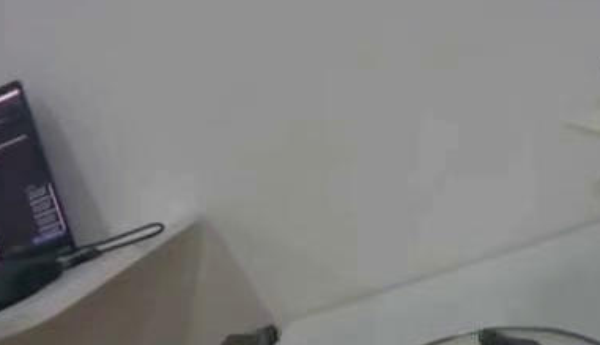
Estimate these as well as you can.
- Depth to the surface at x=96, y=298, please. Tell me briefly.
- It's roughly 83 centimeters from the lens.
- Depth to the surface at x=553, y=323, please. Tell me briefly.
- It's roughly 47 centimeters from the lens.
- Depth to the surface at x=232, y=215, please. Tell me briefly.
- It's roughly 76 centimeters from the lens.
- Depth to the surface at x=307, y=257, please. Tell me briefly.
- It's roughly 75 centimeters from the lens.
